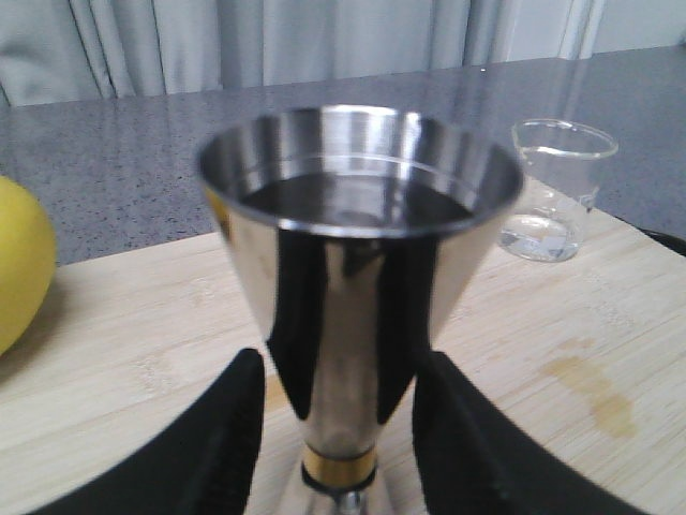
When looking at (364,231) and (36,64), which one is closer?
(364,231)

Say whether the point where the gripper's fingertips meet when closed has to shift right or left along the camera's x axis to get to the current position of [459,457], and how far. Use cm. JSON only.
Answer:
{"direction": "right", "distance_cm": 1.9}

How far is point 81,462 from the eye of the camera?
0.16 metres

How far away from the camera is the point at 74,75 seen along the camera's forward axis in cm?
50.1

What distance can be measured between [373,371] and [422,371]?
3.1 centimetres

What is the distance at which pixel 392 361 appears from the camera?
7.7 centimetres

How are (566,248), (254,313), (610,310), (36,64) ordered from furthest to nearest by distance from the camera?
(36,64) → (566,248) → (610,310) → (254,313)

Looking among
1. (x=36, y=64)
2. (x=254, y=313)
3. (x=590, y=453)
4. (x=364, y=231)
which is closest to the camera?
(x=364, y=231)

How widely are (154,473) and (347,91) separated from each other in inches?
22.44

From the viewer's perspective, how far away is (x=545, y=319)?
9.20 inches

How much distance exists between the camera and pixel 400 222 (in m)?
0.08

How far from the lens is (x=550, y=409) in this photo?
0.19 m

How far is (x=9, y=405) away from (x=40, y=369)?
1.6cm

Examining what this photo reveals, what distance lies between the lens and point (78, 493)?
64 mm

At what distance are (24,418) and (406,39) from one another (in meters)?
0.63

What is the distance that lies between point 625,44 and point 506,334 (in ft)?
2.93

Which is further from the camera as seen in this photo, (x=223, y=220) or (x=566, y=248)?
(x=566, y=248)

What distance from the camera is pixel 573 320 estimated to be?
234mm

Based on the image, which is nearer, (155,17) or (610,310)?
(610,310)

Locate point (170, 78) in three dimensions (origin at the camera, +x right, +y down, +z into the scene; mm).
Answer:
(-180, -164, 555)

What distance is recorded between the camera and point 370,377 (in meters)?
0.08

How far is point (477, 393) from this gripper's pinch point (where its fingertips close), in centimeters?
3.2

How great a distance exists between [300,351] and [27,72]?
0.52 m

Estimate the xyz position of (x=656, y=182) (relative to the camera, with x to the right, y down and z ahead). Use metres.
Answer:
(0.248, -0.042, 0.422)

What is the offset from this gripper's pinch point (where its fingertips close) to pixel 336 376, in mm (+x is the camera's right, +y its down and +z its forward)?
(-1, -13, -39)

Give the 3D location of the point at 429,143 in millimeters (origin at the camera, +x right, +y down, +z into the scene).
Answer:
(15, -16, 93)

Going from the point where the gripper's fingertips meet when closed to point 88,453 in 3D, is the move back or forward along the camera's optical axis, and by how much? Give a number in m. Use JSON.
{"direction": "forward", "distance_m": 0.047}
